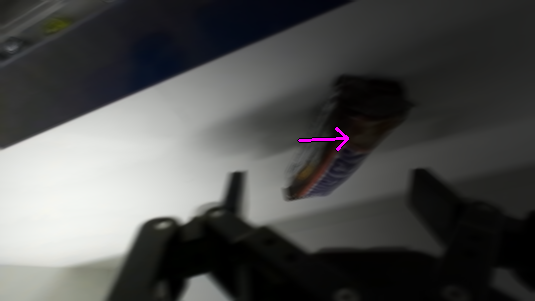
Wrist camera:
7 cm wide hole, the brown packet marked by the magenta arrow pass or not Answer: Yes
